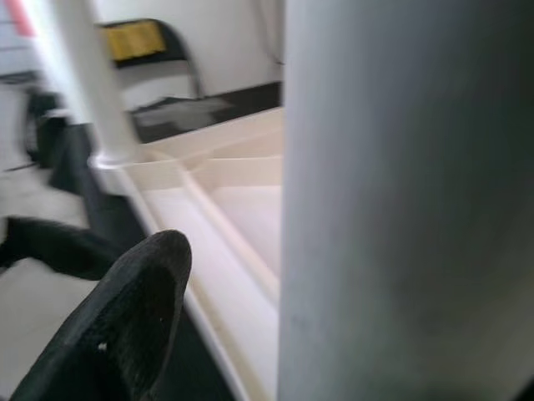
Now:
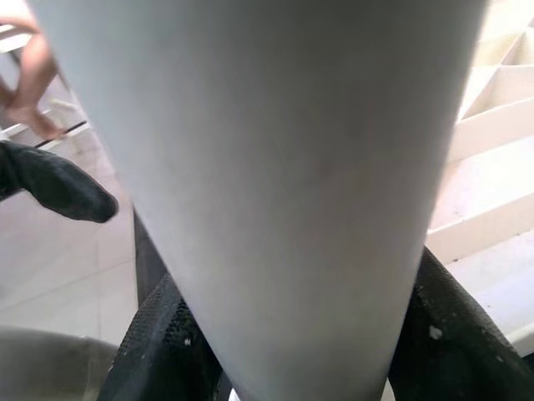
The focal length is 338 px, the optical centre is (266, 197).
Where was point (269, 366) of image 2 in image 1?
out of view
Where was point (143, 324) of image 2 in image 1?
on the gripper
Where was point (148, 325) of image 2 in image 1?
on the gripper
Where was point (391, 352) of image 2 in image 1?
out of view
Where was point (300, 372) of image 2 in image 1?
out of view
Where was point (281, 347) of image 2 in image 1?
out of view
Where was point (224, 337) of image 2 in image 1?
out of view
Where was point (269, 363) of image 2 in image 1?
out of view
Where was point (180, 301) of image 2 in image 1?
on the gripper
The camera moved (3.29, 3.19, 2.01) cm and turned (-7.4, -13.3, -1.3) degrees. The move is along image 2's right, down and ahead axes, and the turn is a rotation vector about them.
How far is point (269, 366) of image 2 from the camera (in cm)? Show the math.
Same point in image 1: out of view, so can't triangulate
Depth ≈ 5.6 cm
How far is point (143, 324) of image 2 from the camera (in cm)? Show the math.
Same point in image 1: it moves with the camera, so can't triangulate
Depth ≈ 6.1 cm
